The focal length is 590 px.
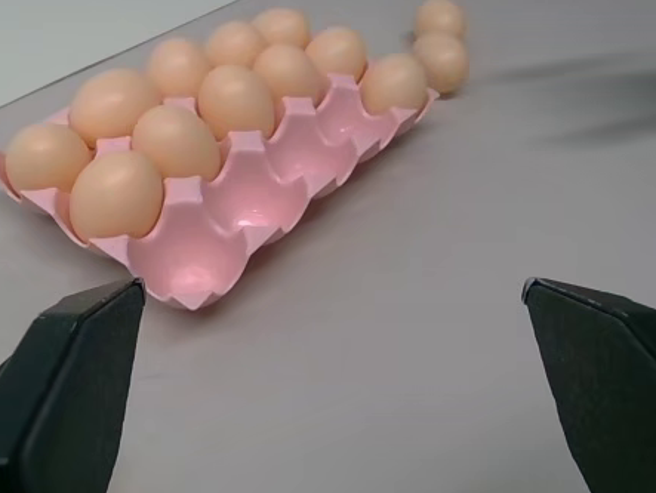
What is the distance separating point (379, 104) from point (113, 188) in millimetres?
165

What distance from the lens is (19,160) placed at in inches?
9.38

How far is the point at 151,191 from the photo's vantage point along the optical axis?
0.790 feet

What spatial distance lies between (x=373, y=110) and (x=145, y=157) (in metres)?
0.142

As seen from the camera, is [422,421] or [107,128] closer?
[422,421]

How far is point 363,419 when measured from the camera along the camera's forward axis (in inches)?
8.17

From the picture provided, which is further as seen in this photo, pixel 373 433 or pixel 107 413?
pixel 373 433

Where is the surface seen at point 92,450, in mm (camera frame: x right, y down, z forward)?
(-30, 26, 72)

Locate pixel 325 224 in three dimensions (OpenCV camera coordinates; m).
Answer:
(-0.002, -0.011, 0.286)

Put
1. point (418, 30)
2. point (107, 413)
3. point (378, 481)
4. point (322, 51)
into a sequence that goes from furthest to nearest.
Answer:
point (418, 30), point (322, 51), point (378, 481), point (107, 413)

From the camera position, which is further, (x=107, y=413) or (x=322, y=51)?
(x=322, y=51)

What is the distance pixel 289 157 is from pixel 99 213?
0.313 ft

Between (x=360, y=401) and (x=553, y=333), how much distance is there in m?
0.124

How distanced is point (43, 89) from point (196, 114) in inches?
5.12

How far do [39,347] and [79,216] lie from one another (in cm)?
17.6

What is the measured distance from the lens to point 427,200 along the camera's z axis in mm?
310

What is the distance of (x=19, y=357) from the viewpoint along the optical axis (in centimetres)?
6.6

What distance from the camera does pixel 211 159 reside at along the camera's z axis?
0.262 m

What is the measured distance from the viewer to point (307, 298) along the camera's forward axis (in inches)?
9.75

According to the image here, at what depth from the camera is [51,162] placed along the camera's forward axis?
239mm

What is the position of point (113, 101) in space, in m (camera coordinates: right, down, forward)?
(-0.098, -0.067, 0.263)

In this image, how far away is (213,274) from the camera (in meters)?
0.235

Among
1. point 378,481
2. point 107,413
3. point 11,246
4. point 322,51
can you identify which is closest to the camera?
point 107,413
